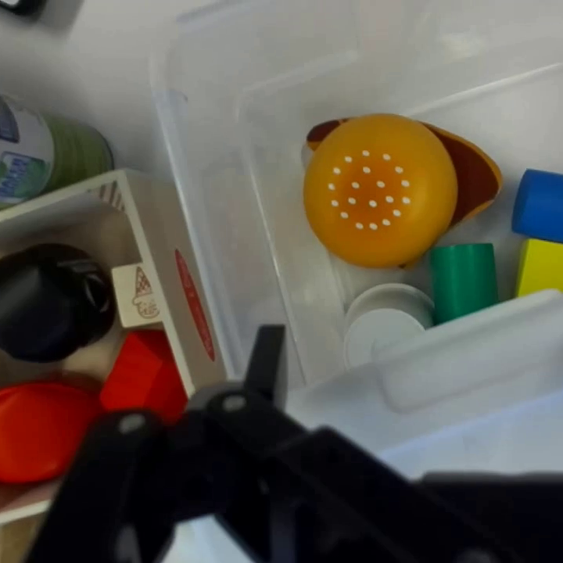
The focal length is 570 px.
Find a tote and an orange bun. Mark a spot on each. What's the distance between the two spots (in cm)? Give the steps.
Tote: at (193, 156), depth ≈ 19.9 cm
Orange bun: at (376, 191), depth ≈ 25.3 cm
Offset in the image plane ≈ 6.8 cm
Depth offset = 25.3 - 19.9 = 5.4 cm
Total distance = √(offset in the image plane² + depth offset²) = √(6.8² + 5.4²) = 8.7 cm
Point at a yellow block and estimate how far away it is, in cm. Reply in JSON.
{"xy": [553, 265], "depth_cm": 25.8}
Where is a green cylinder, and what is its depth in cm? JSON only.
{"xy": [464, 282], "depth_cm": 25.0}
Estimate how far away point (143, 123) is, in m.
0.304
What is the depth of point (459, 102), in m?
0.284
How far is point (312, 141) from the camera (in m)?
0.273
